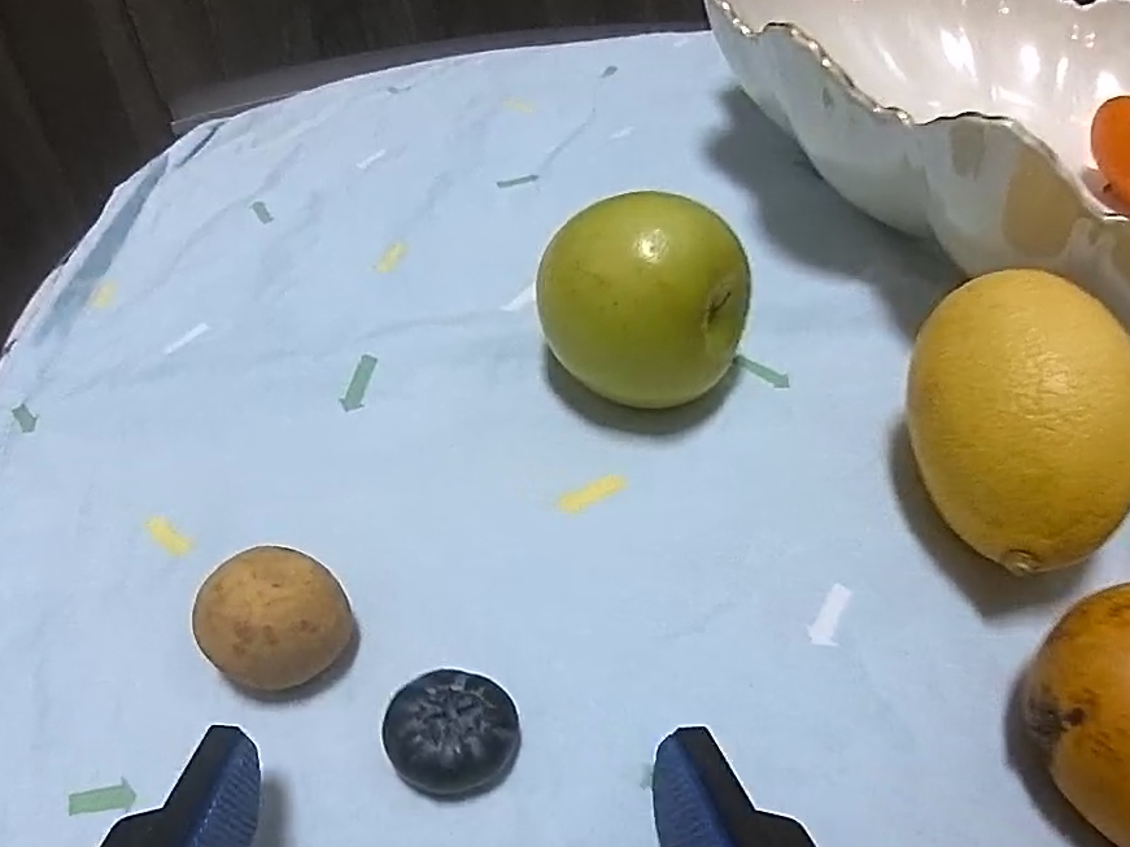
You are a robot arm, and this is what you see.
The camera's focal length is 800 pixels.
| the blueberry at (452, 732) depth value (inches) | 4.9 |
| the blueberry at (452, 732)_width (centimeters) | 2.2 |
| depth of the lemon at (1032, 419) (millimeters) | 110 |
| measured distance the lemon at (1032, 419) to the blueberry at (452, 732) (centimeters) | 11.3 |
